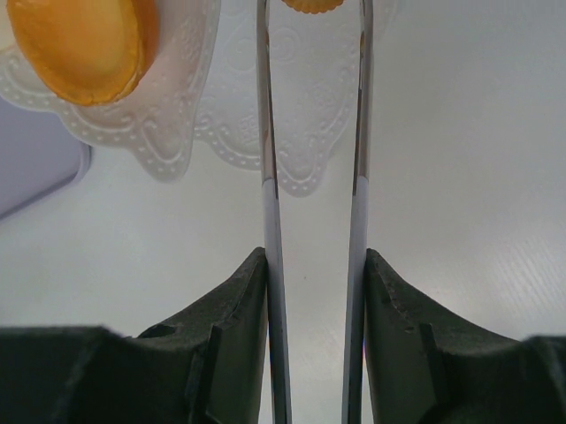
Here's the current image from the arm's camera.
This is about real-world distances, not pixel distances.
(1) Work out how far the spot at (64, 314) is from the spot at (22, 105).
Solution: 12.6 inches
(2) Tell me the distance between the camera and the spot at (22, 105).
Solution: 7.3 inches
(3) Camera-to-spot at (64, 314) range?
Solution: 17.1 inches
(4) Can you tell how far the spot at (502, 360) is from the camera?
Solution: 1.6 inches
